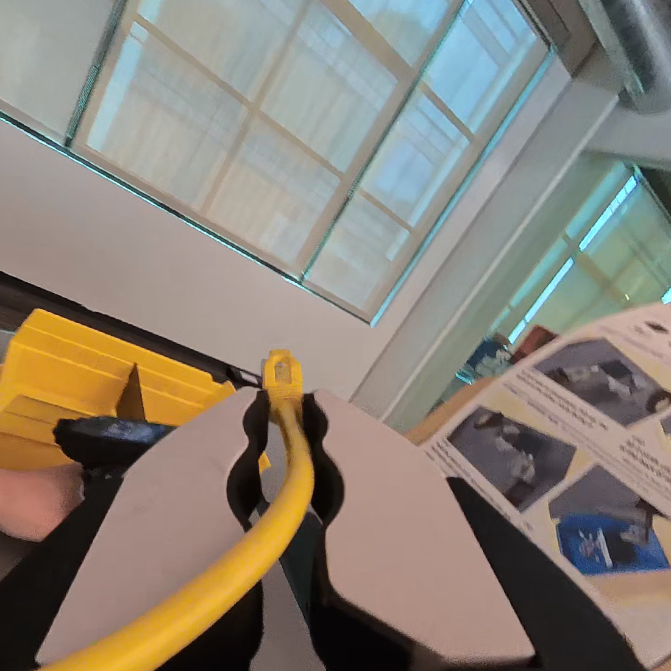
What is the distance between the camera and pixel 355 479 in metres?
0.09

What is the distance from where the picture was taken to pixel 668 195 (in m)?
4.56

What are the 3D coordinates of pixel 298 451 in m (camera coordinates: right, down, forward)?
(-0.009, 0.027, 0.108)

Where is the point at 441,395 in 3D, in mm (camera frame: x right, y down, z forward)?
(864, 539, 4144)

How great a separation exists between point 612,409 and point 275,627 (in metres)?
0.40

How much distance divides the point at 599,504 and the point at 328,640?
1.418ft

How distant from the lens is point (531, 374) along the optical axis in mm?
546

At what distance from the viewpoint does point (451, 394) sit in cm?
414.5

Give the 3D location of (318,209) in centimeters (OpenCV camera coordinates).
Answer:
(-12.9, -76.1, 334.0)

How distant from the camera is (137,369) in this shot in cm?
64.5

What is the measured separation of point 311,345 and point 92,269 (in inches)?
60.81

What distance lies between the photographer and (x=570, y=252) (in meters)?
4.48

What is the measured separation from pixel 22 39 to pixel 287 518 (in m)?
3.01

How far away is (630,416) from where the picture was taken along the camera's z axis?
0.47 meters

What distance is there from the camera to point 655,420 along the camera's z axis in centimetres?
45.6

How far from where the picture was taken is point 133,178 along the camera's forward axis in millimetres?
2773
